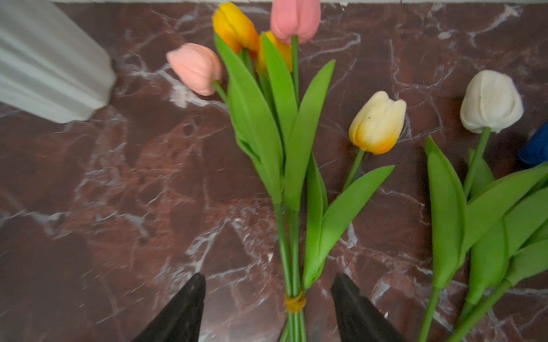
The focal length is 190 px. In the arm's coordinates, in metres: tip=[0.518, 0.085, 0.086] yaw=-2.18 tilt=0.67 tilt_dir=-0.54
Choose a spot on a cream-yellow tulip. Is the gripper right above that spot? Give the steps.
Cream-yellow tulip: at (377, 124)
Going straight down, the gripper lands at: (269, 252)
Error right in the picture: about 0.085 m
Error up in the picture: about 0.093 m
Picture right, in the arm's axes = (cos(yaw), sin(yaw)) = (cos(-2.18), sin(-2.18)) = (-0.572, -0.820)
Picture up, in the arm's axes = (-sin(yaw), cos(yaw)) = (0.820, -0.572)
Move = error right * picture right + error up * picture up = 0.085 * (-0.572, -0.820) + 0.093 * (0.820, -0.572) = (0.028, -0.123) m
Goal = tip + move = (0.518, 0.085) + (0.028, -0.123) = (0.546, -0.038) m
Distance to move = sqrt(0.028^2 + (-0.123)^2) = 0.126 m
Lined up (within 0.02 m)? 0.126 >= 0.02, so no
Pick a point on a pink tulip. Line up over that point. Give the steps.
Pink tulip: at (195, 62)
Going straight down, the gripper lands at: (269, 252)
Error right in the picture: about -0.061 m
Error up in the picture: about 0.148 m
Picture right, in the arm's axes = (cos(yaw), sin(yaw)) = (cos(-2.18), sin(-2.18)) = (-0.572, -0.820)
Picture up, in the arm's axes = (-sin(yaw), cos(yaw)) = (0.820, -0.572)
Move = error right * picture right + error up * picture up = -0.061 * (-0.572, -0.820) + 0.148 * (0.820, -0.572) = (0.156, -0.035) m
Goal = tip + move = (0.518, 0.085) + (0.156, -0.035) = (0.674, 0.050) m
Distance to move = sqrt(0.156^2 + (-0.035)^2) = 0.160 m
Lined up before the move (within 0.02 m)? 0.160 >= 0.02, so no
